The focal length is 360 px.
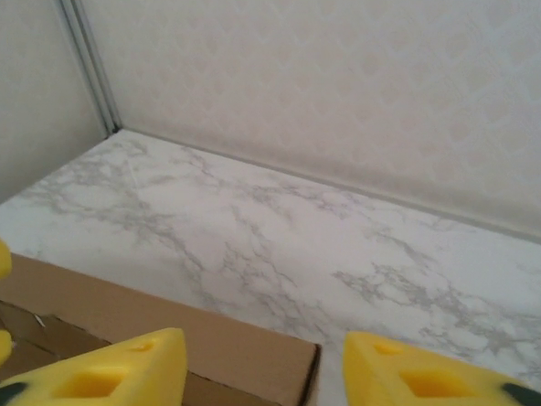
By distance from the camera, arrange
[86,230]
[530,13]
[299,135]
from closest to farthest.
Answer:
[530,13]
[86,230]
[299,135]

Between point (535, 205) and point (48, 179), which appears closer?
point (535, 205)

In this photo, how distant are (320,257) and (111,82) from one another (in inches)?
23.12

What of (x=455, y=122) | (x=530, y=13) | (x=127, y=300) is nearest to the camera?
(x=127, y=300)

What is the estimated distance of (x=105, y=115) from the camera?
79.6cm

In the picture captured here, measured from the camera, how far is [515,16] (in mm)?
377

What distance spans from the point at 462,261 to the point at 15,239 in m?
0.63

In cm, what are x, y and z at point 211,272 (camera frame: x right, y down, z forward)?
(-7.7, 9.0, 46.6)

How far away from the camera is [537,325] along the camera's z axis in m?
0.39

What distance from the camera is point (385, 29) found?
44.2 cm

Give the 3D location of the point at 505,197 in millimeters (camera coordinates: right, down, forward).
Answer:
(324, -8, 499)

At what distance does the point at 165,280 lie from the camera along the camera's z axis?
0.46 metres

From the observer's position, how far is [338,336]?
39.0 cm

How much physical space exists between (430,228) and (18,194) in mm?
679

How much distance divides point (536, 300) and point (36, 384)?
1.648 ft

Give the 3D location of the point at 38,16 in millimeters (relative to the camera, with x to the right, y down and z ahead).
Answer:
(-409, -330, 625)

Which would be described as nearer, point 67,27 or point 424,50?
point 424,50

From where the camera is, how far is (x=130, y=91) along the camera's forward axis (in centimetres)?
74.3

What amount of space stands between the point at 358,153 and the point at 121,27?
0.48 metres

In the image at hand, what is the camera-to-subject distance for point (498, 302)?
1.361 ft

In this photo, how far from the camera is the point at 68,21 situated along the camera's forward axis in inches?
26.16

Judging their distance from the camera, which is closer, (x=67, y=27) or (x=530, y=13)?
(x=530, y=13)

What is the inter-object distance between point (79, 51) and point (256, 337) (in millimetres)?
716
